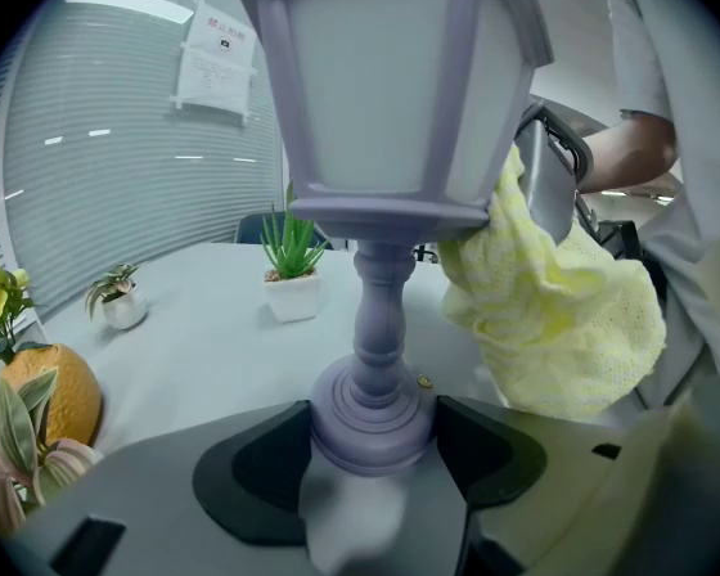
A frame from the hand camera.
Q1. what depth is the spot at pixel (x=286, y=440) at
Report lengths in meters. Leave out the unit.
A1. 0.059

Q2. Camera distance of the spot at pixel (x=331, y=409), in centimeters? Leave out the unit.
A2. 8.4

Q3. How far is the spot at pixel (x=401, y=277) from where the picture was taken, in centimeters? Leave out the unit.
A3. 5.7

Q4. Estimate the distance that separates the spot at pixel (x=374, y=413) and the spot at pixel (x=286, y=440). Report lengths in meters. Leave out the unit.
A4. 0.049

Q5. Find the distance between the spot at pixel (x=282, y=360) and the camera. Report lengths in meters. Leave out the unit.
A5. 0.143

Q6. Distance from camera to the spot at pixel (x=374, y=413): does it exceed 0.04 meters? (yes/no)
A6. yes

